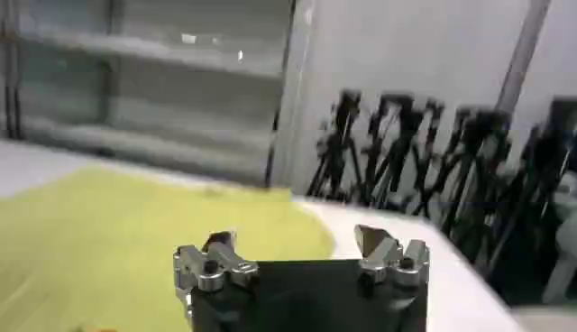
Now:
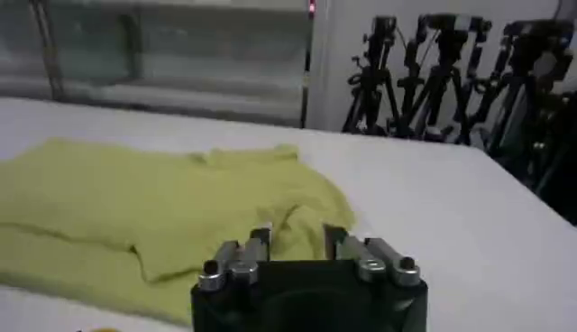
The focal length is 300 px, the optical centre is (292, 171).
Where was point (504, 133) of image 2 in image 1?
[459, 205]
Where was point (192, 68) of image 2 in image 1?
[164, 116]
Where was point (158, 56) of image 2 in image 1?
[131, 102]
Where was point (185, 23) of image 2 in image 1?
[163, 75]
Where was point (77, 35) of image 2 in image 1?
[48, 74]
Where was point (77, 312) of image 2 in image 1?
out of view
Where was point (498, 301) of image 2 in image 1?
out of view
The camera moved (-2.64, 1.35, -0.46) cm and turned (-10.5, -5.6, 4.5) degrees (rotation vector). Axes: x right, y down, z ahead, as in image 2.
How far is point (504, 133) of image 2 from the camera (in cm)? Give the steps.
In image 1: (459, 205)
Lens distortion: small
Corrected for the turn = (459, 205) rotated by (10.5, 5.6, -4.5) degrees = (500, 135)
Disparity in x = 500 - 504 = -4 px, too small to triangulate
Depth ≈ 114.5 cm
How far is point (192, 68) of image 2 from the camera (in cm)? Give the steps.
In image 1: (164, 116)
Lens distortion: small
Corrected for the turn = (164, 116) rotated by (10.5, 5.6, -4.5) degrees = (186, 69)
Disparity in x = 186 - 192 = -6 px, too small to triangulate
Depth ≈ 151.1 cm
